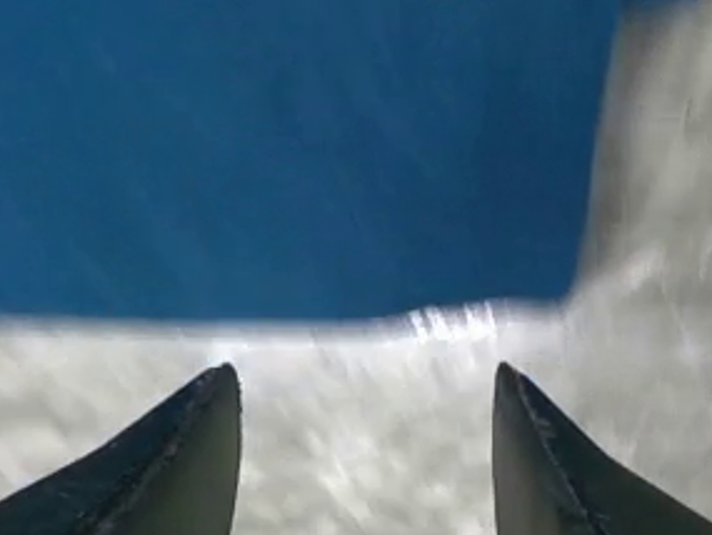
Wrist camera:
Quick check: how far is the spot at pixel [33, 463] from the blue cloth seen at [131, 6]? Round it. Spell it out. Thirteen centimetres.
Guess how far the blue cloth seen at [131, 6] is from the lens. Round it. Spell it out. Twenty-three centimetres.
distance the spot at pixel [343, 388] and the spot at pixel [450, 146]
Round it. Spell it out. Seven centimetres.
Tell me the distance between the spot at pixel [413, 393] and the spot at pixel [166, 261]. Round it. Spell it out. Seven centimetres.
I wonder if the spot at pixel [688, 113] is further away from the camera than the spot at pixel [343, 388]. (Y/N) N.
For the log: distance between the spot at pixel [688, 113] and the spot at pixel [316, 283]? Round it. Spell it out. Nine centimetres.
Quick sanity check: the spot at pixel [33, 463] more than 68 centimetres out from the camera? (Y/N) N.
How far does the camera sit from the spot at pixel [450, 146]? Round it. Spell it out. Twenty-one centimetres.
